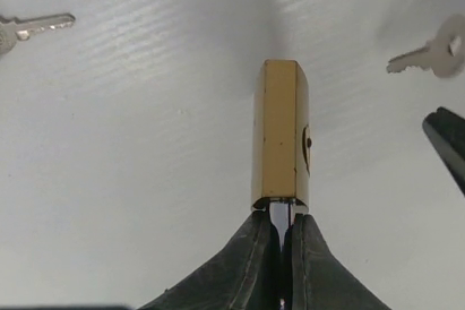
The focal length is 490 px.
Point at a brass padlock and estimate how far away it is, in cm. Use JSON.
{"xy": [281, 131], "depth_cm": 13.2}
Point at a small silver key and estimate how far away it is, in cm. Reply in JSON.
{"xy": [438, 51], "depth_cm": 19.7}
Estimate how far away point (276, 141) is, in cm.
13.1
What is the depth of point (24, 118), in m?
0.185
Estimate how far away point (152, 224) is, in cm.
23.7
